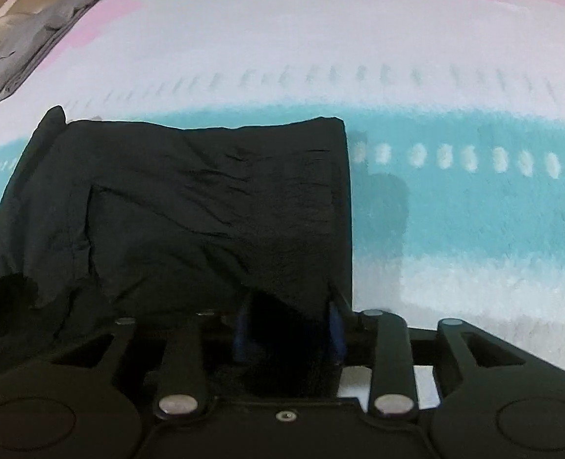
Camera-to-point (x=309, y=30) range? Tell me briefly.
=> The depth is 30.7 centimeters.
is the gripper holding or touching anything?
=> it looks to be right up against the black cloth, but it's hard to tell if it has a grip on it.
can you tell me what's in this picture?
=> a folded black piece of fabric lies on a white, teal and pink patterned cloth, with a black gripper at the bottom and a bit of greyish fabric in the top left corner.
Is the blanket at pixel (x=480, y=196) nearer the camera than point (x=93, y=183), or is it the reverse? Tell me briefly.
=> The blanket at pixel (x=480, y=196) is closer to the camera.
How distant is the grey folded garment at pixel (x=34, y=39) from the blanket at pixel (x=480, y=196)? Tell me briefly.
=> Looks like 71.7 centimeters.
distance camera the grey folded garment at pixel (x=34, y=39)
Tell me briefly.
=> 49.1 centimeters or so.
